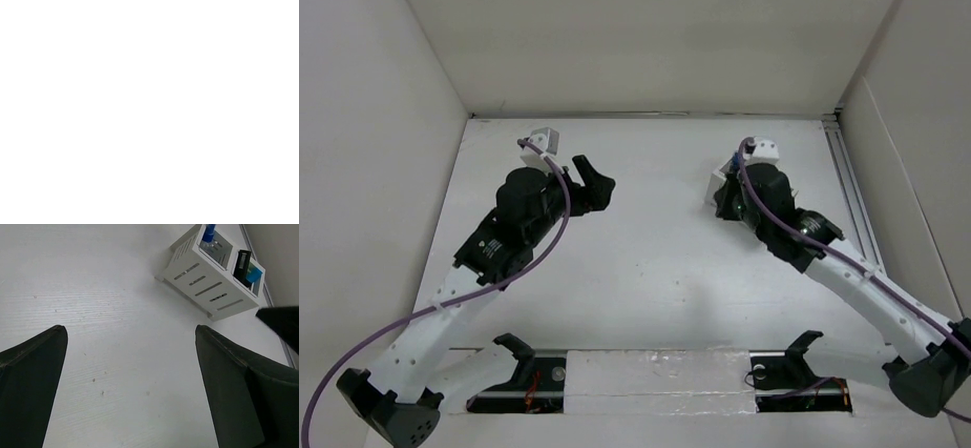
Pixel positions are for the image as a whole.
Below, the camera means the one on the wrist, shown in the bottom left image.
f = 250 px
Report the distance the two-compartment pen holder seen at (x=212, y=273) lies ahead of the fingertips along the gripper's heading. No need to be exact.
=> Looks like 0.27 m.
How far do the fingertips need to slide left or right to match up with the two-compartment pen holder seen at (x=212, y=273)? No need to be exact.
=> Maybe 0.15 m to the right.
